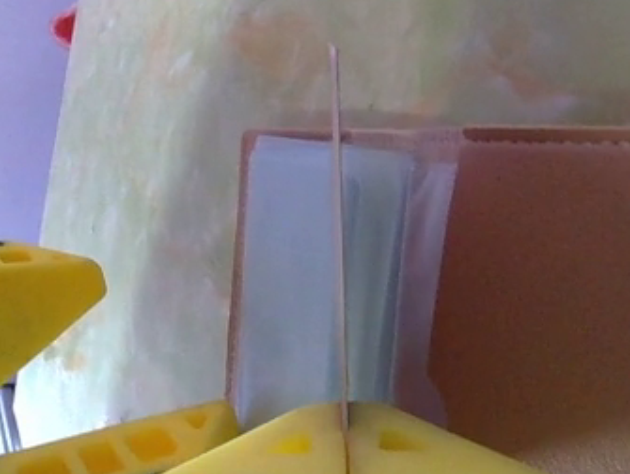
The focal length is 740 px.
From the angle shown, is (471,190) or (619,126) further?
(471,190)

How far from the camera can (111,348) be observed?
0.35m

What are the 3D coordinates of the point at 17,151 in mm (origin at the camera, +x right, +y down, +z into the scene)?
(-257, -75, 634)

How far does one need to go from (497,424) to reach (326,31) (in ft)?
0.37

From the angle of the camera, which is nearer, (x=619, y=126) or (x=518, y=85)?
(x=619, y=126)

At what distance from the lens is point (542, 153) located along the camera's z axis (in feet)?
0.38

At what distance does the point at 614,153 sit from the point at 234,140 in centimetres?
15.6

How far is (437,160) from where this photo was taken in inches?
5.40

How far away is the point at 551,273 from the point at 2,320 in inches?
7.87

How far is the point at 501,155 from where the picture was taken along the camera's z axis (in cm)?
12.4

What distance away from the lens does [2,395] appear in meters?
0.66

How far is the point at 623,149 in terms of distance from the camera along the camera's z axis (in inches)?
4.02

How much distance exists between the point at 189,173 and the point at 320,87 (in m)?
0.10

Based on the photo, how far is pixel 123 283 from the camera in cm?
34.4

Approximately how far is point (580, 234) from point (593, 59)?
0.092 feet

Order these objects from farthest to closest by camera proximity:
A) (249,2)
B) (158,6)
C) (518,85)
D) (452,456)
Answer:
(158,6), (249,2), (518,85), (452,456)

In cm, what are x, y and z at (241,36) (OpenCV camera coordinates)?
(-2.5, -6.9, 24.6)

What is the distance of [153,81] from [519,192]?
25.1 centimetres

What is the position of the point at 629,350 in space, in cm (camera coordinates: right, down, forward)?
(4.3, 1.5, 10.0)

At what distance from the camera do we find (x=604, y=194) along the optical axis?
105mm

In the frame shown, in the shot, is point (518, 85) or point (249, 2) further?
point (249, 2)

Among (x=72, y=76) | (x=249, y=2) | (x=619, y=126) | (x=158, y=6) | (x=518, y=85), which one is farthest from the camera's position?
(x=72, y=76)

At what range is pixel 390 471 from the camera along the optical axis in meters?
0.08
